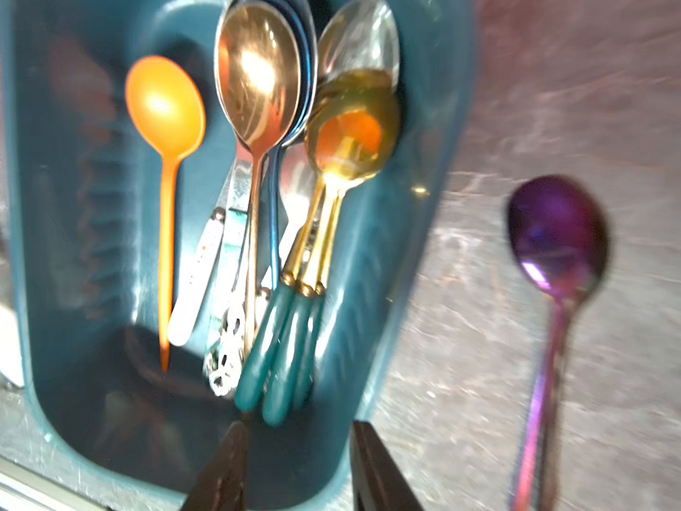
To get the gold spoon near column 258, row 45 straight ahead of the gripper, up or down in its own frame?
You'd move up.
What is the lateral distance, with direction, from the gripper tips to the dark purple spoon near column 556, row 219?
About 5.1 inches to the right.
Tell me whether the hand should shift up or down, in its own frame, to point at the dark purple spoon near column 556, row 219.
Go up.
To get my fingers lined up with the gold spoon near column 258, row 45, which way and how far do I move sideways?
Best guess: 0.7 inches to the left.
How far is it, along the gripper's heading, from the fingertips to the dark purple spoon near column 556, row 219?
Something like 3.5 inches.
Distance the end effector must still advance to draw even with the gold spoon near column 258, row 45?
3.6 inches more.
